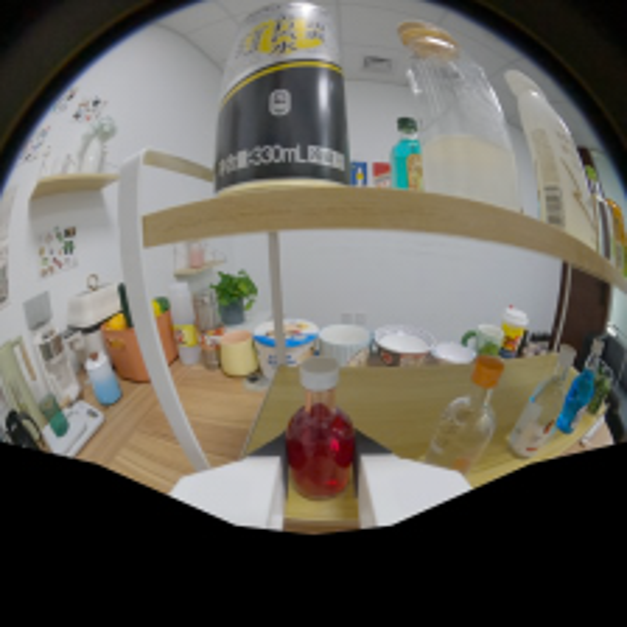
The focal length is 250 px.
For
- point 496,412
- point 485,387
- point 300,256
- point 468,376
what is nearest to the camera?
point 485,387

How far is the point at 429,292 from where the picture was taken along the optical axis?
185.1 cm

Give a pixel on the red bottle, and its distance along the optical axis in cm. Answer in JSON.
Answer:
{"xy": [320, 449], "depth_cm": 10.5}

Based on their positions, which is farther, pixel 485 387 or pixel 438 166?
pixel 485 387

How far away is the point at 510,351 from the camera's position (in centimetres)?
51.4

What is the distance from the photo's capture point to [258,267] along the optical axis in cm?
190.8

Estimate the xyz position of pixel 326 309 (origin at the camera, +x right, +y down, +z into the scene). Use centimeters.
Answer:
(10.0, -4.8, 197.1)

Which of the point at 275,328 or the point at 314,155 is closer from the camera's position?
the point at 314,155

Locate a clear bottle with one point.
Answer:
[468, 421]

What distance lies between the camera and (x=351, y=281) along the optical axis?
1.881 meters

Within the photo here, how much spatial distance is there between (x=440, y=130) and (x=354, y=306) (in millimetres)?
1894

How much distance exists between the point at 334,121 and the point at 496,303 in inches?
96.14

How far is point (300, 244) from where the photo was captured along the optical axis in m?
1.827

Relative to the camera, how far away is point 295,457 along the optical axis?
0.111 meters

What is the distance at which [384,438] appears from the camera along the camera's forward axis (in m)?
0.180

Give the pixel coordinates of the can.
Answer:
(281,104)

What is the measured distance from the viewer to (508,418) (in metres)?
0.167

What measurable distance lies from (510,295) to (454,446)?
247.7cm

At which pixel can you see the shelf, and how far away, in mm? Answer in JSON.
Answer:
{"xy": [351, 211], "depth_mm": 56}

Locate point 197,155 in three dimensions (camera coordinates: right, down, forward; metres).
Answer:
(-0.723, -0.996, 1.144)

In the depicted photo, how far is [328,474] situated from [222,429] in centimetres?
34.4
